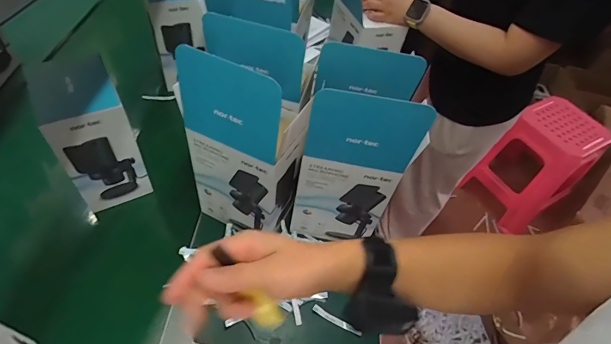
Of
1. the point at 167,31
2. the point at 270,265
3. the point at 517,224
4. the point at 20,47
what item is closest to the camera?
the point at 270,265

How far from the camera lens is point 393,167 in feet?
1.694

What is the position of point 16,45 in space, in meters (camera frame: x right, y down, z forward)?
(-0.719, -0.315, 0.908)

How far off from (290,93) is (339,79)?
0.085m

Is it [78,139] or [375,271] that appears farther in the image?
[78,139]

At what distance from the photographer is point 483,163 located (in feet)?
5.424

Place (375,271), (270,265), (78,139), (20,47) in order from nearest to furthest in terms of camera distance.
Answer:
(270,265) < (375,271) < (78,139) < (20,47)

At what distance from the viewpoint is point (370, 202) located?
0.590 m

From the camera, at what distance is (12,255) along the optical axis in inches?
36.67

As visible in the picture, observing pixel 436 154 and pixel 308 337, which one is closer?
pixel 308 337

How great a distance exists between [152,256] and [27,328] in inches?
9.06

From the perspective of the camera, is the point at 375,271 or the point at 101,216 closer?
the point at 375,271

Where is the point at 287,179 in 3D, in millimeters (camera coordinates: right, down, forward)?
(-32, 13, 663)

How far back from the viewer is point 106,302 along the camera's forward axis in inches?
28.29

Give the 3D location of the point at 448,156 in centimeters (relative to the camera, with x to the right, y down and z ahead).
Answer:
(40.8, -4.5, 104.0)

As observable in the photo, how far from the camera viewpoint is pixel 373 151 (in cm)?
49.3

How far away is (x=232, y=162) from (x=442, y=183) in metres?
0.833

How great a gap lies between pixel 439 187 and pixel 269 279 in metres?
0.992

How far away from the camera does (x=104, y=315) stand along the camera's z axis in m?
0.714

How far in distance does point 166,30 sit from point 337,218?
0.556 metres

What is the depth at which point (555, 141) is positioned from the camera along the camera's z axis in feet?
4.568

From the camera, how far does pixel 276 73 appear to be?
1.791 feet

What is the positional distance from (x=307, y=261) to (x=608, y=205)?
1647 millimetres
